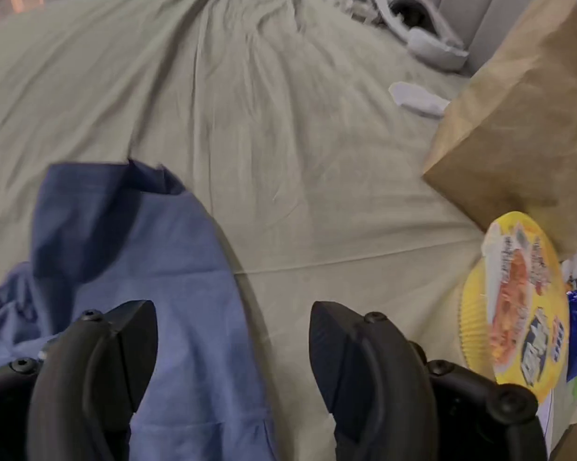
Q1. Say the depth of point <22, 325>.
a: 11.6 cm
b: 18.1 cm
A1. a: 11.6 cm

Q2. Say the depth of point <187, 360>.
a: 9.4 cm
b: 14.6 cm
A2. b: 14.6 cm

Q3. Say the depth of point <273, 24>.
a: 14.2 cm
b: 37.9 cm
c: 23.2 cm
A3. b: 37.9 cm

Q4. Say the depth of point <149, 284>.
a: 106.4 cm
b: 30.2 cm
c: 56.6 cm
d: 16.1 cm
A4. d: 16.1 cm

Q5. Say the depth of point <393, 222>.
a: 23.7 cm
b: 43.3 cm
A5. a: 23.7 cm

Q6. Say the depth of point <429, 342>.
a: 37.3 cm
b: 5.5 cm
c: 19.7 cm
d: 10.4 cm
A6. c: 19.7 cm

